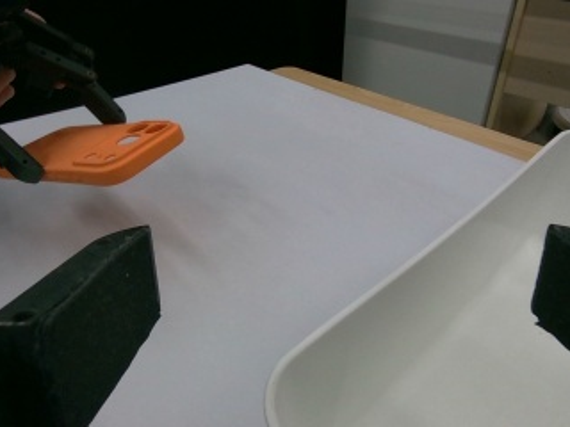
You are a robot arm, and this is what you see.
**Does the case at <97, 152> lie farther from the camera than the point at <81, 61>?**
no

**Checking: how far is the point at <180, 289> from the case at <97, 152>?**
about 11.0 centimeters

**The point at <431, 139> is how far from the camera?**
about 45.1 centimeters

**The point at <431, 139> from the point at <81, 61>, distance?**
about 36.6 centimeters

**Estimate how far from the lens the point at <483, 98> is.**
about 140.2 centimeters

**Let me check the distance from the point at <549, 40> to the point at <8, 289>.**
about 149.8 centimeters

